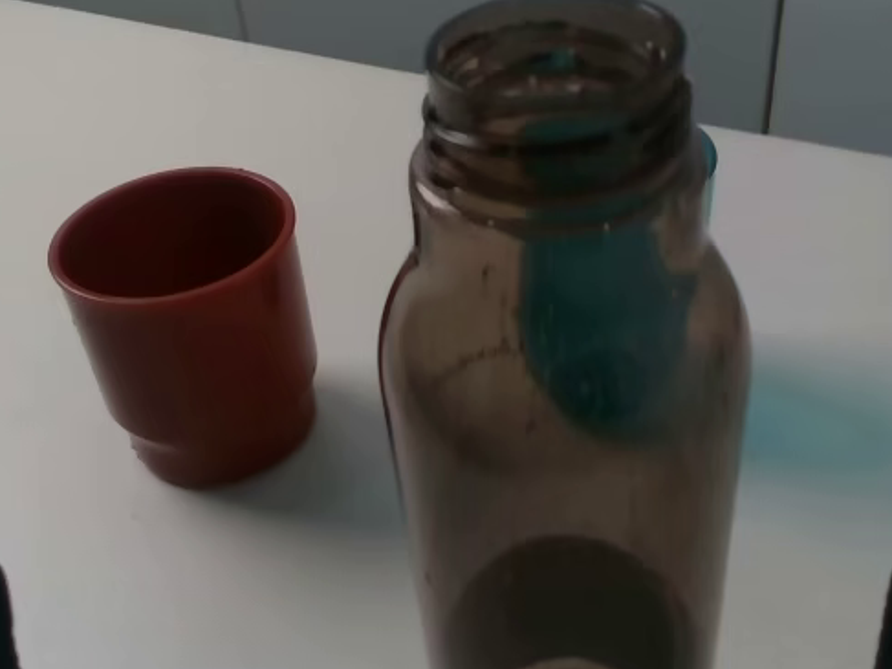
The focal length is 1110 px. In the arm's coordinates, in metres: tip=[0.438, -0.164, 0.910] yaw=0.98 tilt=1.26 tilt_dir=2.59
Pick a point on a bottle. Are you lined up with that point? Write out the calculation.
Bottle: at (565, 398)
Going straight down, the gripper lands: below the image
Gap right in the image ≈ 0.020 m
Gap up in the image ≈ 0.052 m
Image right, in the arm's axes = (cos(yaw), sin(yaw)) = (cos(0.98), sin(0.98)) = (0.557, 0.830)
Image up, in the arm's axes = (-sin(yaw), cos(yaw)) = (-0.830, 0.557)
Move = gap right * image right + gap up * image up = 0.020 * (0.557, 0.830) + 0.052 * (-0.830, 0.557) = (-0.032, 0.046) m
New position = tip + move = (0.438, -0.164) + (-0.032, 0.046) = (0.406, -0.118) m
Length of the move = sqrt((-0.032)^2 + 0.046^2) = 0.056 m
Lined up (within 0.02 m)? 0.056 >= 0.02, so no
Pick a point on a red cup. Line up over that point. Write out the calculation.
Red cup: at (191, 325)
Going straight down, the gripper lands: below the image
Gap right in the image ≈ -0.078 m
Gap up in the image ≈ 0.181 m
Image right, in the arm's axes = (cos(yaw), sin(yaw)) = (cos(0.98), sin(0.98)) = (0.557, 0.830)
Image up, in the arm's axes = (-sin(yaw), cos(yaw)) = (-0.830, 0.557)
Move = gap right * image right + gap up * image up = -0.078 * (0.557, 0.830) + 0.181 * (-0.830, 0.557) = (-0.194, 0.036) m
New position = tip + move = (0.438, -0.164) + (-0.194, 0.036) = (0.244, -0.128) m
Length of the move = sqrt((-0.194)^2 + 0.036^2) = 0.197 m
Lined up to begin with (within 0.02 m)? 0.197 >= 0.02, so no
